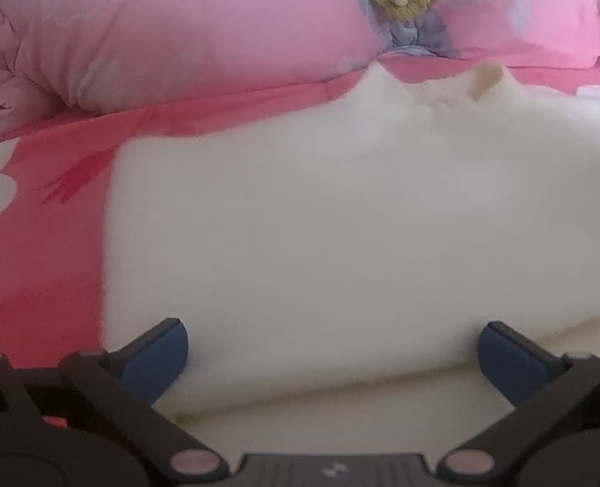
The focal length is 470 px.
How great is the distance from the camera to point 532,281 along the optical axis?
0.567 feet

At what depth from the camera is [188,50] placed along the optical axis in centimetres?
35.7

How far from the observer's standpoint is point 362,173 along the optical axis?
0.804 feet

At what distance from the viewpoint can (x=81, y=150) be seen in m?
0.333

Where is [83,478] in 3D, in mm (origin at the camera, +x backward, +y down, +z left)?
(-55, 34, 31)

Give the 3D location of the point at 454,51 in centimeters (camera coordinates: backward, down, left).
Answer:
(-47.9, -21.9, -17.5)

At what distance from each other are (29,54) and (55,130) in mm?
85

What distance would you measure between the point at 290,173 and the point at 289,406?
0.436 ft

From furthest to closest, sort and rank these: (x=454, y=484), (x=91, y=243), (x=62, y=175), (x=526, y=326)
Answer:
(x=62, y=175), (x=91, y=243), (x=526, y=326), (x=454, y=484)

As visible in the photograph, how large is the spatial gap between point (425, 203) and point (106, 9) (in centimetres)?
30.0

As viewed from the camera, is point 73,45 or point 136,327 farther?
point 73,45

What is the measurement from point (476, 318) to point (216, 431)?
0.098 m

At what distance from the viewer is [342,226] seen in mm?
207

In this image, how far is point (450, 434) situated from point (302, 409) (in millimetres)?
47

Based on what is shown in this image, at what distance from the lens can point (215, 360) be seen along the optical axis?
0.148m

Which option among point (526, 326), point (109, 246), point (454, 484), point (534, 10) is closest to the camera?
point (454, 484)

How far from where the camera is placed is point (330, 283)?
0.178 m

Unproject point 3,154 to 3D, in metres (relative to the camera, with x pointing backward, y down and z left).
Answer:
(-0.333, -0.071, 0.254)

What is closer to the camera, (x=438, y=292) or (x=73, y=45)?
(x=438, y=292)

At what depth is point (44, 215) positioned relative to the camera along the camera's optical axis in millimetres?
266

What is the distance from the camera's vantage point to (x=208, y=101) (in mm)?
379

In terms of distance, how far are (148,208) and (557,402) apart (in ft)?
0.631

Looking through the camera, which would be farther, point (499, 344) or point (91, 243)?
point (91, 243)
